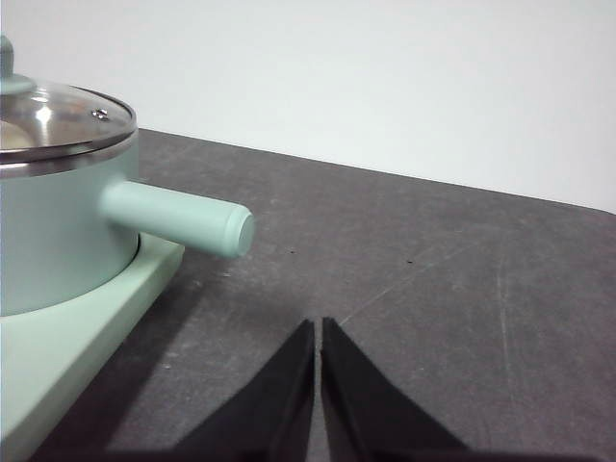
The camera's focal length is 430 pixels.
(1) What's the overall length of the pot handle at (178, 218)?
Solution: close to 8.7 cm
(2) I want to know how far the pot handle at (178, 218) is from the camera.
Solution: 23.7 cm or so.
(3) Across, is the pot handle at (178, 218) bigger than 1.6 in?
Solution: no
